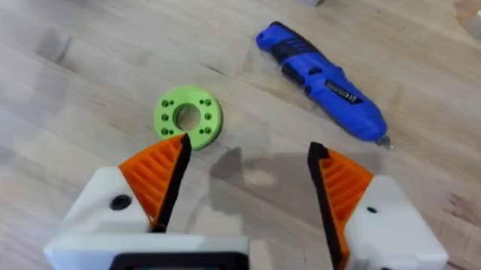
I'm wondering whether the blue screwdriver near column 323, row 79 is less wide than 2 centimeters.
No.
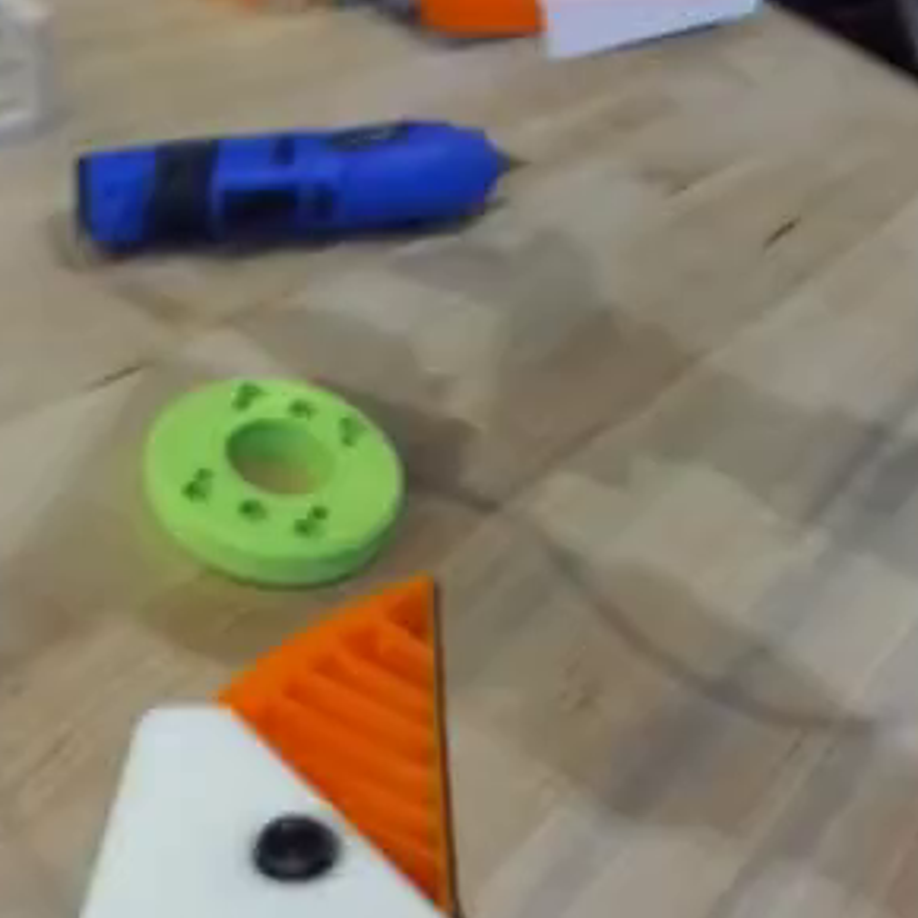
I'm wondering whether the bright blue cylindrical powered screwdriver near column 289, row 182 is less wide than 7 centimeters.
Yes.
